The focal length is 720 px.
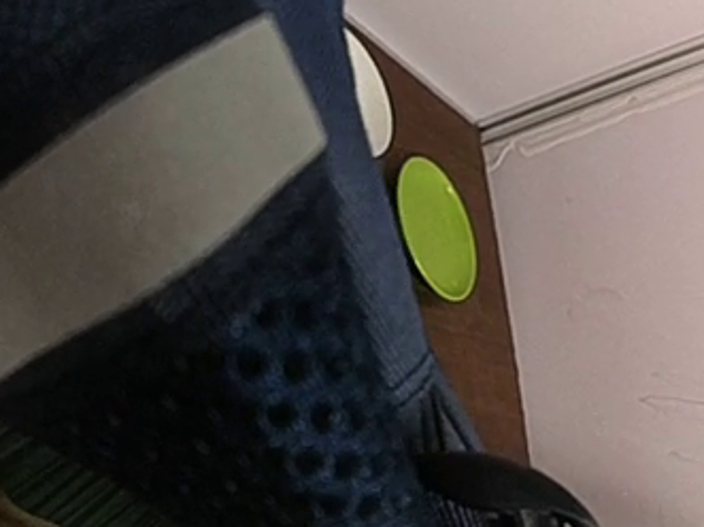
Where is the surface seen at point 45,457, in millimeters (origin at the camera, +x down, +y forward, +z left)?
(87, 290, 136)

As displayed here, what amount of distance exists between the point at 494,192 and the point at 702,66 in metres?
0.344

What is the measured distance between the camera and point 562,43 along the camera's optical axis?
0.829 meters

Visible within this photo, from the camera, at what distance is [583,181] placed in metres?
0.920

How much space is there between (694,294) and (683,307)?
0.80 inches

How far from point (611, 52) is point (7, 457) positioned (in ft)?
2.718

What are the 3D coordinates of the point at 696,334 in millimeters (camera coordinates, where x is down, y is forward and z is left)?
(89, 781, -408)

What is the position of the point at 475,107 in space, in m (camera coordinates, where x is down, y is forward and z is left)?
(-0.213, 0.949, -0.168)

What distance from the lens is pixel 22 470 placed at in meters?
0.278

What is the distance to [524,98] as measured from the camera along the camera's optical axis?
93.9 cm

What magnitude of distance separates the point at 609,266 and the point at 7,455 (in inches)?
30.12

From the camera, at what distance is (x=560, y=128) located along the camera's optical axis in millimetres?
956

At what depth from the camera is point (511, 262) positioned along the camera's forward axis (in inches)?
37.80

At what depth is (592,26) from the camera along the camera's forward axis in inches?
31.38

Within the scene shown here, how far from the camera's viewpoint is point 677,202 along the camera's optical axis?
832mm

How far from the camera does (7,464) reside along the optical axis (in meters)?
0.273
